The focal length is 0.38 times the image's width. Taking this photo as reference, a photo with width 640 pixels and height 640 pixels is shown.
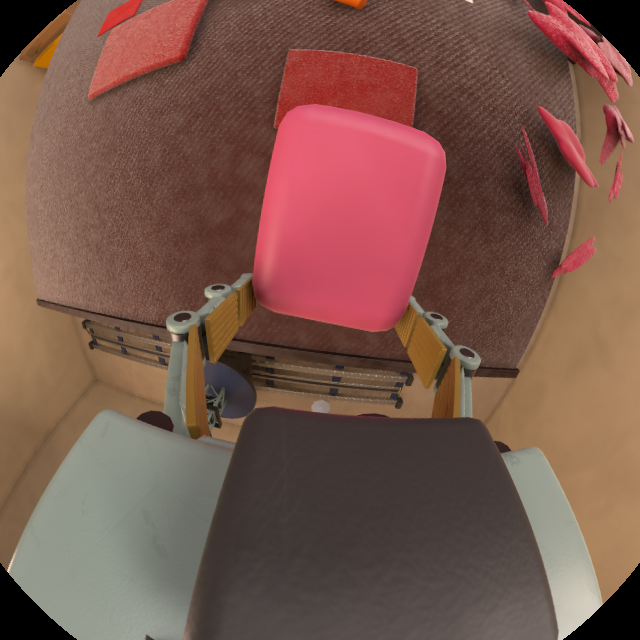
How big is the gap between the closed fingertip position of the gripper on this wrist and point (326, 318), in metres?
0.02

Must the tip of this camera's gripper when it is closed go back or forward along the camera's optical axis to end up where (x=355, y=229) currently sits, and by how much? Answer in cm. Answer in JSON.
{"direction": "back", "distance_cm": 5.6}

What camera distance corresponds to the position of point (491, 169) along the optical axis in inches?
14.01

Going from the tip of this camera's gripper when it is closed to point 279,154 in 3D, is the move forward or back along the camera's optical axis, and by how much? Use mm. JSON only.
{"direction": "back", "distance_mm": 71}

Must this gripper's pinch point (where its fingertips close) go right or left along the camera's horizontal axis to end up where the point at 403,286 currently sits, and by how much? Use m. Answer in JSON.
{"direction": "right", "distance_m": 0.054}

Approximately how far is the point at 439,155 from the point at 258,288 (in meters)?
0.16

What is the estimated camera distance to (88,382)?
1696 mm

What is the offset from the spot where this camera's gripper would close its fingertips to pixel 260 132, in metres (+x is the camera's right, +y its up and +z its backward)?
(-0.120, 0.349, -0.153)

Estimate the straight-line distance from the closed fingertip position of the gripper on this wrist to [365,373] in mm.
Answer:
1383

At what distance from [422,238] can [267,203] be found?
110mm

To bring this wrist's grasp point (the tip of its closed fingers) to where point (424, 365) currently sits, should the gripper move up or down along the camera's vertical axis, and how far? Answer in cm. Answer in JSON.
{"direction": "down", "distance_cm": 4.2}

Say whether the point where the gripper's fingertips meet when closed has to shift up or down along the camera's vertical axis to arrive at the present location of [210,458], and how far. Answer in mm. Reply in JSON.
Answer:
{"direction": "down", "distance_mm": 37}

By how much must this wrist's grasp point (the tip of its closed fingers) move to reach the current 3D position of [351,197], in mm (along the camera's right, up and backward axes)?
(14, 66, 65)

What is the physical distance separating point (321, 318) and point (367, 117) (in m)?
0.15

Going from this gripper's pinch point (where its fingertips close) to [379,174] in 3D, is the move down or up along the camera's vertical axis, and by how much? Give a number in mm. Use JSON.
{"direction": "up", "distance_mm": 81}

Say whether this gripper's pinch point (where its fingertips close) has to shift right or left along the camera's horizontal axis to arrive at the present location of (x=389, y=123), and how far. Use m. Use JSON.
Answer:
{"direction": "right", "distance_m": 0.041}

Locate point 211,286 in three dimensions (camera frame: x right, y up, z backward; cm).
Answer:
(-8.2, 2.5, -16.9)

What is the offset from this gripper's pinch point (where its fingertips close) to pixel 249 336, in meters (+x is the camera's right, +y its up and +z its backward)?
(-0.175, -0.051, -0.357)

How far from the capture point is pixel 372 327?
0.18 m

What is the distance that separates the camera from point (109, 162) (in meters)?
0.35
